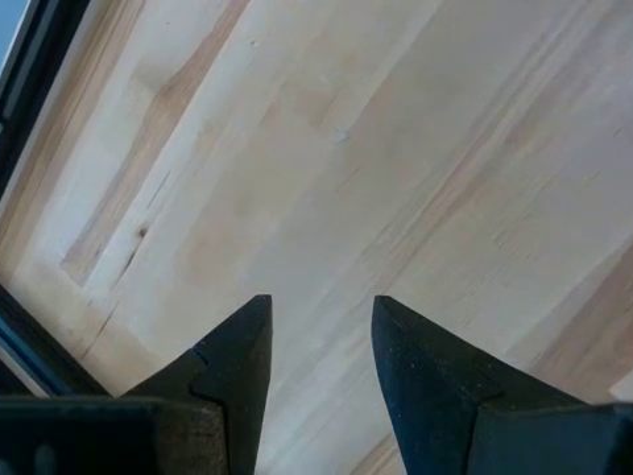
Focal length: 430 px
From where this photo was taken, how far away is the spot at (x=170, y=384)? No need to be exact. 61 mm
distance camera the spot at (x=532, y=127)
No need to be exact. 207 mm
In this picture, how far from the camera is the spot at (x=33, y=61)? No need to be exact. 259 mm
Give me the difference in range between the spot at (x=274, y=231) and the spot at (x=569, y=143), the first being farther. No need to be exact. 43 mm
Range to the spot at (x=168, y=180)? No need to be exact. 261 mm
Is the gap between the camera and the spot at (x=124, y=343) smaller than 200 mm? Write 1 for yes and 0 for no. 0
